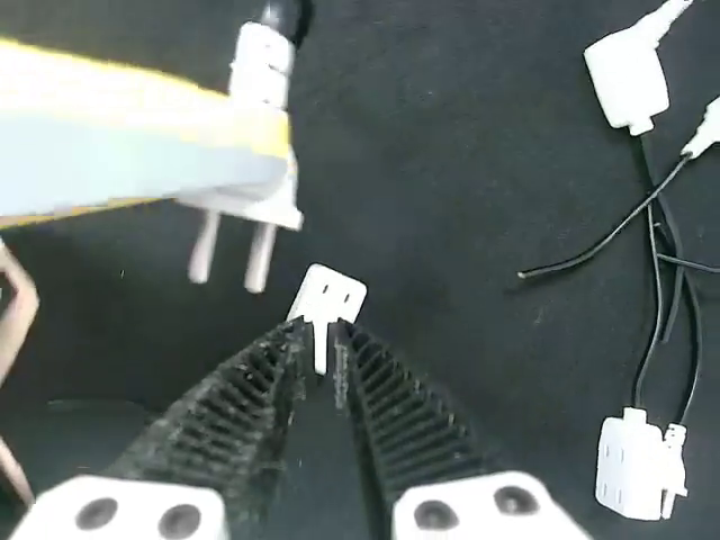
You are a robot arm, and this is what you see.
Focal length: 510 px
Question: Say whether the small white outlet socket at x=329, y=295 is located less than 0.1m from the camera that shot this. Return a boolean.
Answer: false

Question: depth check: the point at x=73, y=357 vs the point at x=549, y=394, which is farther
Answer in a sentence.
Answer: My answer is the point at x=549, y=394.

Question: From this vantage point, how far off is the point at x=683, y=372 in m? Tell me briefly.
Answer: 0.305m, roughly.

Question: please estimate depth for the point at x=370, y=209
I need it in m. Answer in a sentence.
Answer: I'd say 0.276m.

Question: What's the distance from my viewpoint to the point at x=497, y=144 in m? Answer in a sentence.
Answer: The point at x=497, y=144 sits about 0.287m away.

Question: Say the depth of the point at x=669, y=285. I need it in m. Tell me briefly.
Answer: 0.304m or so.

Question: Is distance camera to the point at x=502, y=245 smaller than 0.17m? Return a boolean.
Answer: false

